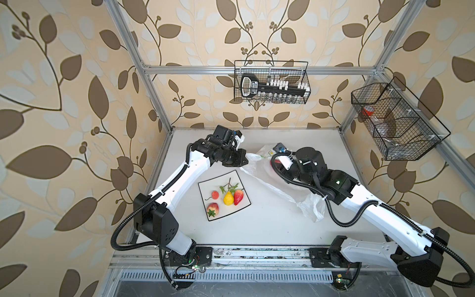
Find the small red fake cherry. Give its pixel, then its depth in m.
(215, 194), 0.900 m
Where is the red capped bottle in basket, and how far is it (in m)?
(368, 110), 0.892 m
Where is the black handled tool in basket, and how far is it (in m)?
(250, 86), 0.857 m
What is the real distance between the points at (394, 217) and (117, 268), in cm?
97.0
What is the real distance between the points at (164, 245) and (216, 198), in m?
0.46
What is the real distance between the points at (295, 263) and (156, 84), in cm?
112.1
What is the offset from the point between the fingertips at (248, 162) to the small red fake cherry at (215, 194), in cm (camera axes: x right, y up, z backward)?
-15.8, -16.7, -11.3
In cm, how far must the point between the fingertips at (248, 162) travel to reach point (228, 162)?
13.1
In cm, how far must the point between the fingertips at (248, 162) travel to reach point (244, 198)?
22.2
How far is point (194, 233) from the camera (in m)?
0.82
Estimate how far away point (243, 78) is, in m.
0.82
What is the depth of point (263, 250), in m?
0.78
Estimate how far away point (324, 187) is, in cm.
49.2
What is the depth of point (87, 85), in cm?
64.4
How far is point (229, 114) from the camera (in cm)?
118.1
